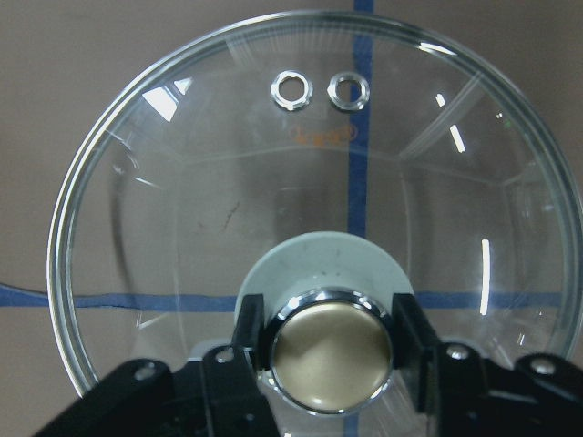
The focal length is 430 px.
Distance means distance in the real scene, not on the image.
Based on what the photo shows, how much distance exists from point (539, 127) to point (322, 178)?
10.0 centimetres

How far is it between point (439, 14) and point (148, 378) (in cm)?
19.4

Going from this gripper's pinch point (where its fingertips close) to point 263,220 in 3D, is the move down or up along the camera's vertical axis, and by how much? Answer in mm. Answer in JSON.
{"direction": "up", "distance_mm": 37}

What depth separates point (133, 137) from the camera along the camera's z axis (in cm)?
20.8

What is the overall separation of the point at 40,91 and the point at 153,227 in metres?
0.084

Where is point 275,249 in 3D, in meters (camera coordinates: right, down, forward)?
(-0.009, 0.012, 0.155)

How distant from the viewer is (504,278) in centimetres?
22.7

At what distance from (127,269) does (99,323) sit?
0.119 ft

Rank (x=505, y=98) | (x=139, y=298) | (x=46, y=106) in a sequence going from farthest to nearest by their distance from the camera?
(x=139, y=298)
(x=46, y=106)
(x=505, y=98)

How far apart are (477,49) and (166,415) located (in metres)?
0.201

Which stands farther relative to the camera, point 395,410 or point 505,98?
point 395,410

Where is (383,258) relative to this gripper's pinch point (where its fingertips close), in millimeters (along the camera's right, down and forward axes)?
(20, -24, -3)

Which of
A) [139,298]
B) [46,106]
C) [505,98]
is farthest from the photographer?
[139,298]

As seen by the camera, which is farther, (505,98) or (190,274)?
(190,274)

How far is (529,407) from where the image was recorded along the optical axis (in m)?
0.098

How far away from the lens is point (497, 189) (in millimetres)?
215

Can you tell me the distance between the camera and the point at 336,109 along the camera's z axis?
0.677 feet

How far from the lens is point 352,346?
13.3cm

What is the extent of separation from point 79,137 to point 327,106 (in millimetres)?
123

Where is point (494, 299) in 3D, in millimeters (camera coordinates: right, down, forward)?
(106, 45, 231)

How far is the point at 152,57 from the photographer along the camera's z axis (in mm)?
203

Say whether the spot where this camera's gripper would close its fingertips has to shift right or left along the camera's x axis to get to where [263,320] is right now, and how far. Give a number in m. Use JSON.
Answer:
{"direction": "left", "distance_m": 0.024}

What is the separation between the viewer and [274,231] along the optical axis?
8.76 inches

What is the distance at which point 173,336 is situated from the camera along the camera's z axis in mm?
236

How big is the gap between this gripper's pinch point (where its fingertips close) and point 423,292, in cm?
9.1

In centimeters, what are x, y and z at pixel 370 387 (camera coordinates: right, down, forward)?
(2.2, 5.4, 13.5)
